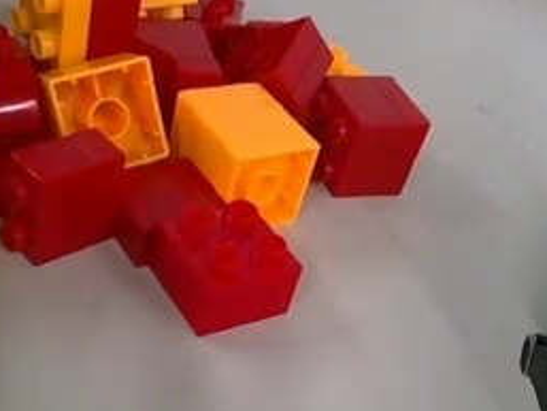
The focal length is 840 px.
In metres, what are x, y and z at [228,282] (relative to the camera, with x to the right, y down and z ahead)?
(-0.012, 0.020, 0.222)

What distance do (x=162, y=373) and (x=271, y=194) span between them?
0.239ft

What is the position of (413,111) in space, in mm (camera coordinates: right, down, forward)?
(46, -31, 292)

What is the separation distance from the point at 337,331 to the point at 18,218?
0.312 ft

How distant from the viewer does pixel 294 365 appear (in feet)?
0.743

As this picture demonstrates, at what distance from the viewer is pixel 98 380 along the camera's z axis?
20.6 cm

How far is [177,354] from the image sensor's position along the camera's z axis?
22.0 centimetres

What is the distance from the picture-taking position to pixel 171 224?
0.232 meters

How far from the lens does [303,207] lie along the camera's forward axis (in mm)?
286

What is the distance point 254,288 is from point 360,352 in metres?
0.036

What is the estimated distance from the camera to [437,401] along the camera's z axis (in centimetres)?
22.8

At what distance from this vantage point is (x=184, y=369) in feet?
0.710

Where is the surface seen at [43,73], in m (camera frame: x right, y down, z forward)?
(-0.070, -0.040, 0.259)

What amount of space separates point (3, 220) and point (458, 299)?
14.1 centimetres

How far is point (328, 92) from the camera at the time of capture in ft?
0.959

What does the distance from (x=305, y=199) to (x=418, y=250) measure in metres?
0.041

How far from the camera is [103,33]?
0.877ft

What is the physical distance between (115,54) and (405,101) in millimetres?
98
